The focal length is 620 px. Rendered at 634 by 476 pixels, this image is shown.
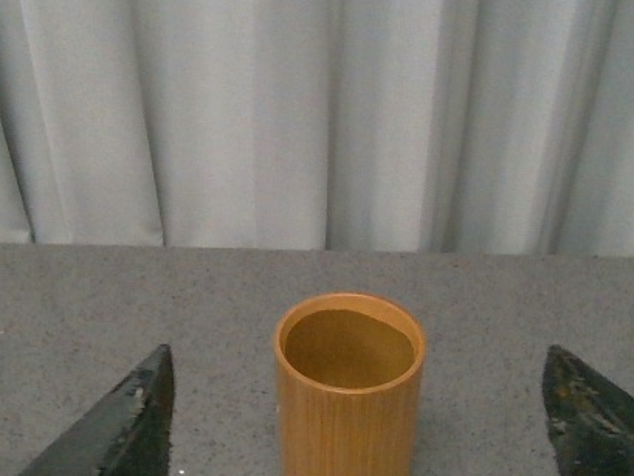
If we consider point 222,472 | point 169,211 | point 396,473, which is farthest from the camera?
point 169,211

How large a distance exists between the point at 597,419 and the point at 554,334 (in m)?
0.492

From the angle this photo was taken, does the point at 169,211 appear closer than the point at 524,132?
No

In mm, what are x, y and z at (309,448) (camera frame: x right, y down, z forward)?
(-4, 115, 338)

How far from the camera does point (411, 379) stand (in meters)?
0.318

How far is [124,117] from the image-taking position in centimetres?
56.6

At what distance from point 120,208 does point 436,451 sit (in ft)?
1.260

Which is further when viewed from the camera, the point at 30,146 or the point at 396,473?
the point at 30,146

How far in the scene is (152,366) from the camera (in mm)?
92

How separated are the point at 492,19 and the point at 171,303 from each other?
399 millimetres

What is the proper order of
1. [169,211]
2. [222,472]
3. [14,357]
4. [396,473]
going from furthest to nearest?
[169,211]
[14,357]
[222,472]
[396,473]

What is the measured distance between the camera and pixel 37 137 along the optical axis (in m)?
0.593

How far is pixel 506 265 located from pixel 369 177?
0.165 metres

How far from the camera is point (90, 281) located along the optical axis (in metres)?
0.591

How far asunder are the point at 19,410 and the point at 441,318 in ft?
1.162

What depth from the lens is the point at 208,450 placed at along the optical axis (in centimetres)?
42.8

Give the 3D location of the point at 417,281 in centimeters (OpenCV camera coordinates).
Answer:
(9.8, 4.2, 60.7)

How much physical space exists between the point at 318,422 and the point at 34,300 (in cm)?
35.9

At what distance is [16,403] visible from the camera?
1.513 ft

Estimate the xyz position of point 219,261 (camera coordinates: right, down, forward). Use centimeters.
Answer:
(-9.9, 2.3, 62.4)

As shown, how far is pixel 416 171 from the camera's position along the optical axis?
613 millimetres

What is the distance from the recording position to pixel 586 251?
0.708 m

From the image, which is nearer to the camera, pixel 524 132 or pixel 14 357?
pixel 14 357
